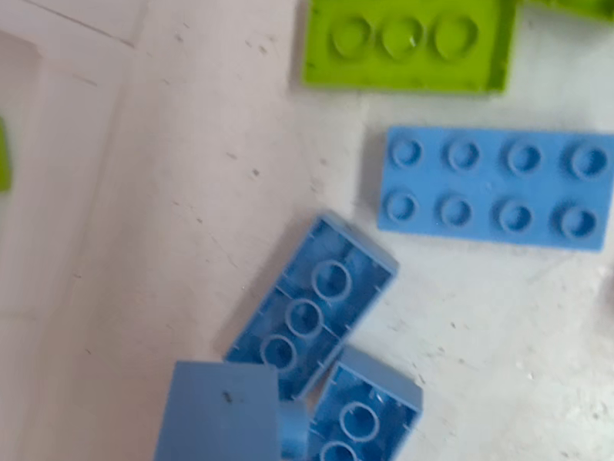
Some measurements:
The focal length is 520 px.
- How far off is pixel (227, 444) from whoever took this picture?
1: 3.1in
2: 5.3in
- 1
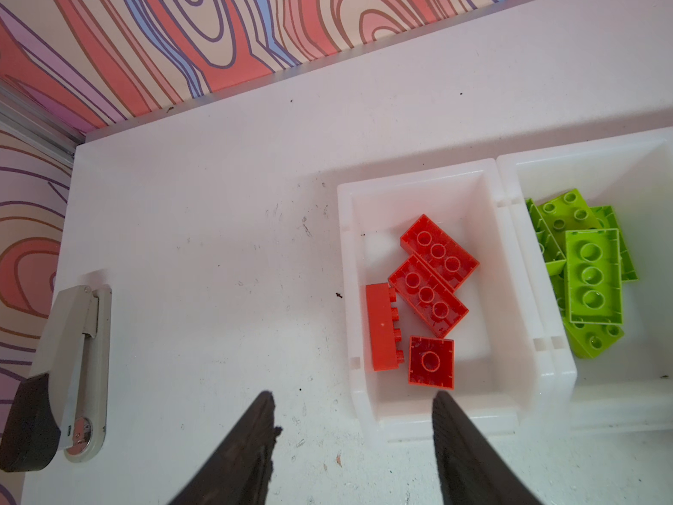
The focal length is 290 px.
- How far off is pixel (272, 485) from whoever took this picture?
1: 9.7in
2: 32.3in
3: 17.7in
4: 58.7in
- 1
